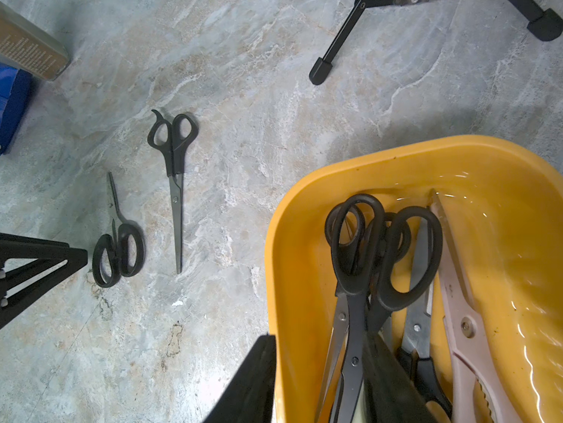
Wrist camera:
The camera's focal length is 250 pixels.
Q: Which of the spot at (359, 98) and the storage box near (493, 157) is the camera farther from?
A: The spot at (359, 98)
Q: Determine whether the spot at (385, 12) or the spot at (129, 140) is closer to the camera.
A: The spot at (385, 12)
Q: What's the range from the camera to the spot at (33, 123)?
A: About 36.5 centimeters
